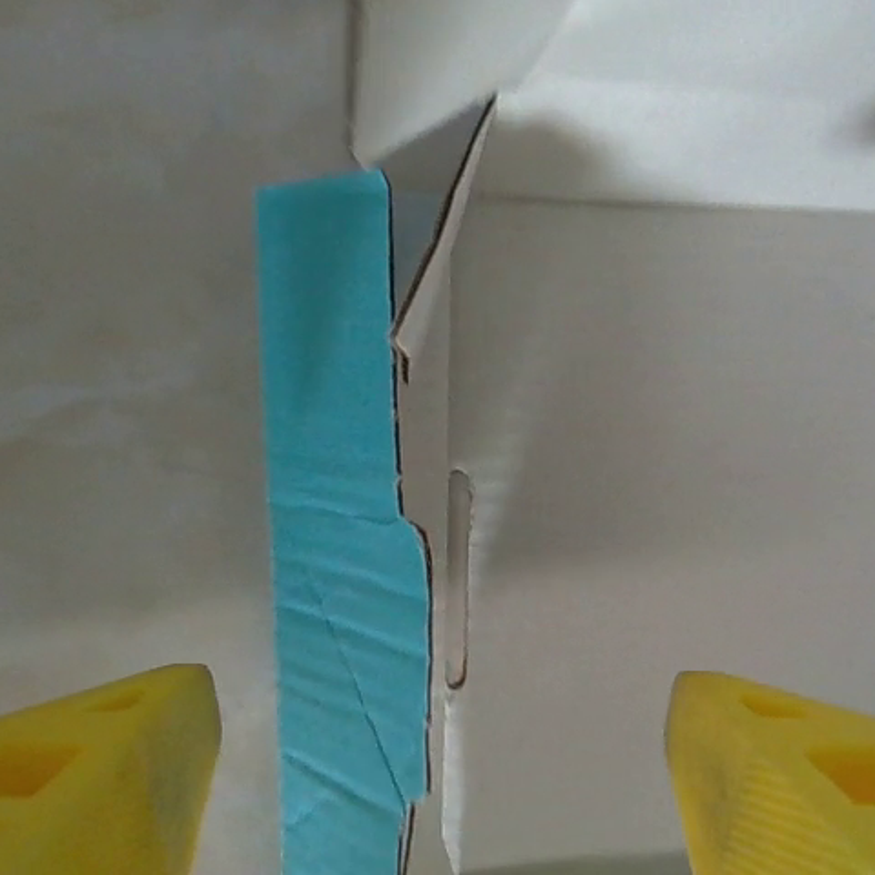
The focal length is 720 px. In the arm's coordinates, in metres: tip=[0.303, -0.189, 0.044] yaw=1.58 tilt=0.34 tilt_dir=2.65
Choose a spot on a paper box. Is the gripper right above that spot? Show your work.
Paper box: at (730, 318)
Where the gripper would land: (438, 691)
Gap right in the image ~ 0.053 m
Gap up in the image ~ 0.051 m
Image right, in the arm's axes = (cos(yaw), sin(yaw)) = (cos(1.58), sin(1.58)) = (-0.009, 1.000)
Image up, in the arm's axes = (-sin(yaw), cos(yaw)) = (-1.000, -0.009)
Move = gap right * image right + gap up * image up = 0.053 * (-0.009, 1.000) + 0.051 * (-1.000, -0.009) = (-0.051, 0.053) m
Target = tip + move = (0.303, -0.189) + (-0.051, 0.053) = (0.252, -0.136) m
Distance to move = sqrt((-0.051)**2 + 0.053**2) = 0.074 m
Lined up (within 0.02 m)? 0.074 >= 0.02, so no
